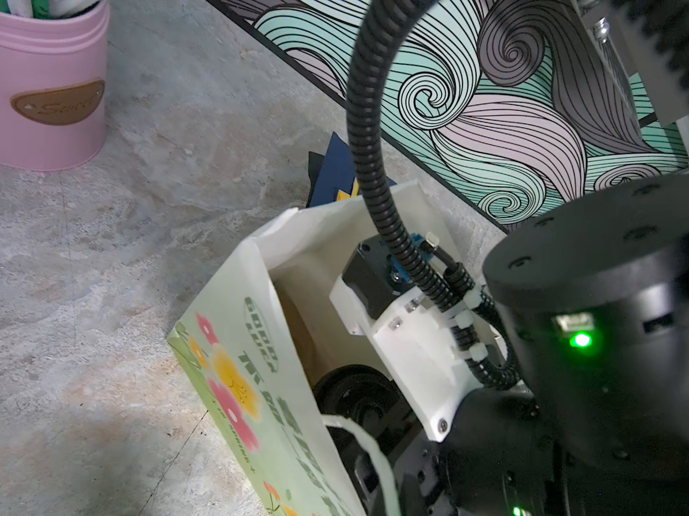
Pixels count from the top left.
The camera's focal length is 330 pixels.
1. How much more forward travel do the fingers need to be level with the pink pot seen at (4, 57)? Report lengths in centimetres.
The fingertips would draw level with the pink pot seen at (4, 57) after a forward move of 17.0 centimetres.
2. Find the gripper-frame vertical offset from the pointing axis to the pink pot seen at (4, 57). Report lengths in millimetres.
The up/down move of the end effector in its own frame that lines it up with the pink pot seen at (4, 57) is 121 millimetres up.
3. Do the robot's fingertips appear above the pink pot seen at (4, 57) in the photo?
No.
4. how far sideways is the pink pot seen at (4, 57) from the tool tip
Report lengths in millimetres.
In the left-right direction, the pink pot seen at (4, 57) is displaced from the claw by 223 millimetres to the left.
